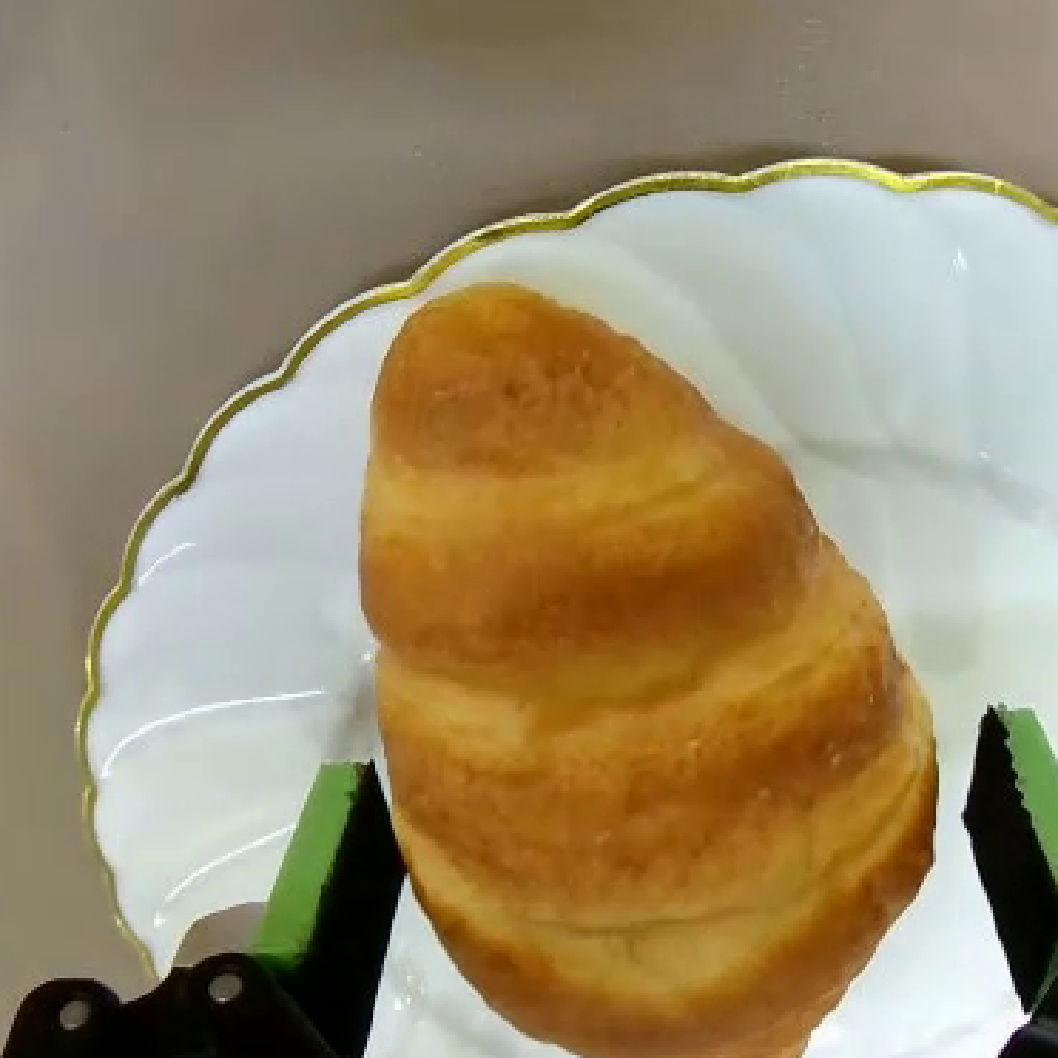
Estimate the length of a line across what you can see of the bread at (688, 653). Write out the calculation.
Actual span ≈ 6.0 cm
Edge pixels: (394, 801), (854, 571)
Span in pixels = √((854 - 394)² + (801 - 571)²) = 514 px
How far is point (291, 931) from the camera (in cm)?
10.0
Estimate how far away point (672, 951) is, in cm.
10.7
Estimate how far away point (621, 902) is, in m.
0.10
